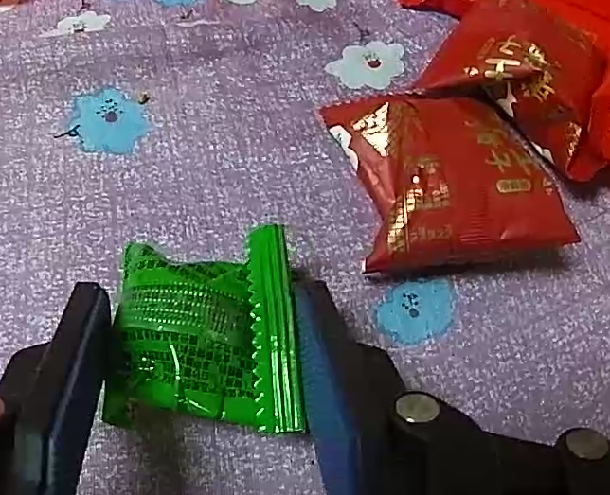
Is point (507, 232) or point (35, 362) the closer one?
point (35, 362)

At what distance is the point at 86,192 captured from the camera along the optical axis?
15.5cm

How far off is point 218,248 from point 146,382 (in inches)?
1.74

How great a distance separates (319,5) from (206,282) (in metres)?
0.125

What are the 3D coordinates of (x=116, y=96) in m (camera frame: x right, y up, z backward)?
(-0.060, 0.048, -0.174)

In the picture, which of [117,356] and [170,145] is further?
[170,145]

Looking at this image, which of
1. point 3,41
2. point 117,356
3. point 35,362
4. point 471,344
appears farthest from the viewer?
point 3,41

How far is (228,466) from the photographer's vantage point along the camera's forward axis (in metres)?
0.120

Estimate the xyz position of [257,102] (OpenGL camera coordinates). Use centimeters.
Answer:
(-1.4, 4.4, -17.5)

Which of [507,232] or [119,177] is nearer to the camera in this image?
[507,232]

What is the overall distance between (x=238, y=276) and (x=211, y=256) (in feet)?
0.070

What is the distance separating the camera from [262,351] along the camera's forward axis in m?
0.117

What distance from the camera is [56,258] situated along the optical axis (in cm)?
14.3

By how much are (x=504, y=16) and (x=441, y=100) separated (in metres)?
0.037

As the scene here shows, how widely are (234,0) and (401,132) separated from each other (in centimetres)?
9.6

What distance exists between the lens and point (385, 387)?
0.092m

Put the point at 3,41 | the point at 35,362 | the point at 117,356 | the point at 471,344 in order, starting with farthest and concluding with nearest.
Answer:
the point at 3,41 > the point at 471,344 > the point at 117,356 > the point at 35,362

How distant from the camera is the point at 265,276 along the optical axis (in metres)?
0.125

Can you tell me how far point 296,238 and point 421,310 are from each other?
0.122 feet

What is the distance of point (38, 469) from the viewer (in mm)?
69

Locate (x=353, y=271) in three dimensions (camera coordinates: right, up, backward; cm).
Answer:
(1.2, -0.6, -14.7)

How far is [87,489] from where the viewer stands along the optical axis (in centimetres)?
11.4

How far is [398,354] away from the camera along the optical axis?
0.444ft
